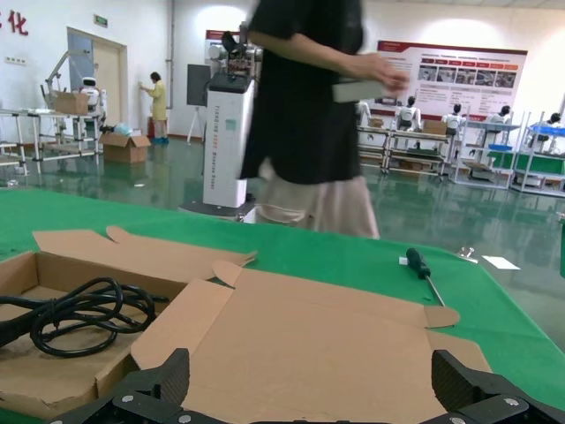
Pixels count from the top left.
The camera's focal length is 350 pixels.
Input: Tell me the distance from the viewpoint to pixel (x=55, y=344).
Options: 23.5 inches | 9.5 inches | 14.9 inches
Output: 14.9 inches
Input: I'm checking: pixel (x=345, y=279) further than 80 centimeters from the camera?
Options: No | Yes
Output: No
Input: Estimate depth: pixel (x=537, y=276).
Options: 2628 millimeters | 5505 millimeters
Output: 2628 millimeters
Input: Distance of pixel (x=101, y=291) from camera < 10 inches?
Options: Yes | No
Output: No
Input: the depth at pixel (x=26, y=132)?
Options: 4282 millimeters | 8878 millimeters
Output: 4282 millimeters
